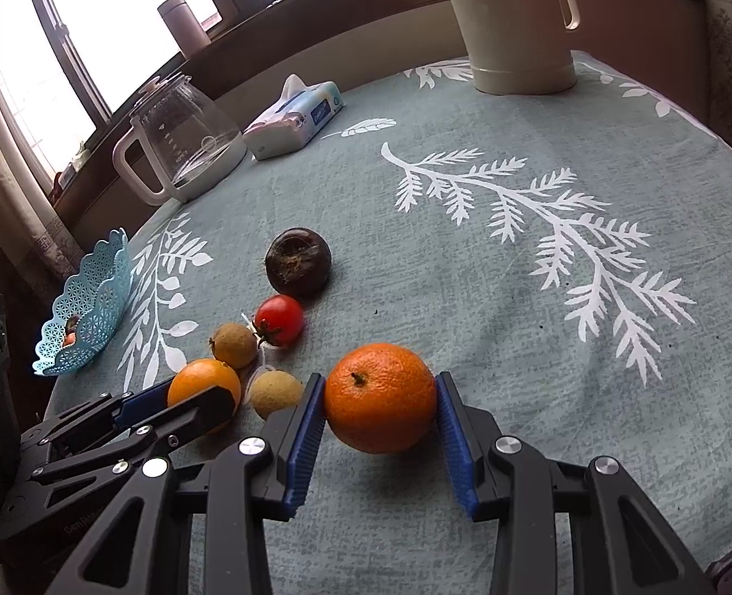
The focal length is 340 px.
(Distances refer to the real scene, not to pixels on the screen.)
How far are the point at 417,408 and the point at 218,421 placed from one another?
98 mm

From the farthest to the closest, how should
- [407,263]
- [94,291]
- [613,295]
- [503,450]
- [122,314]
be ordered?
1. [94,291]
2. [122,314]
3. [407,263]
4. [613,295]
5. [503,450]

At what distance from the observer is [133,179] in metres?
0.40

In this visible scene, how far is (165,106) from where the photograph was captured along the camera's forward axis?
379 mm

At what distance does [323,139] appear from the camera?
14.45 inches

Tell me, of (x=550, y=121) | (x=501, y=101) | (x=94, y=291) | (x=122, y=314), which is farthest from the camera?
(x=94, y=291)

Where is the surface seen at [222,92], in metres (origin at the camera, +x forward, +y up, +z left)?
(0.553, 0.419, 0.300)

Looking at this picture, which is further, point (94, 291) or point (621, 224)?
point (94, 291)

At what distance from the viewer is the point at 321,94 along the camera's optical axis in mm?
395

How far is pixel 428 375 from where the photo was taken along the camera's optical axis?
4.32 inches

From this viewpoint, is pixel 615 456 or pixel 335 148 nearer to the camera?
pixel 615 456

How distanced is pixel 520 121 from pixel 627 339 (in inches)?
8.34

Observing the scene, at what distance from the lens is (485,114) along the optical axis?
0.26 m

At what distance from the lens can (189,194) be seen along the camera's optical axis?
463 millimetres

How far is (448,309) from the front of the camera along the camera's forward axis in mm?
154

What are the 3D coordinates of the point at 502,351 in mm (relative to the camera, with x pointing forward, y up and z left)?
(130, -23, -56)

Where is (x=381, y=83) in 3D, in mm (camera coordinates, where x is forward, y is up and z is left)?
(440, 326, -20)

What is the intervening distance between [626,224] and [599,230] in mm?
19

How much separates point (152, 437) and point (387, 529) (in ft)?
0.32

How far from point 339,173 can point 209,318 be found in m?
0.17

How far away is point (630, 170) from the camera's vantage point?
15.6 cm

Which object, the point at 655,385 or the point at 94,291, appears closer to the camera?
the point at 655,385

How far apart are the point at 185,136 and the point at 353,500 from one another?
52.9cm
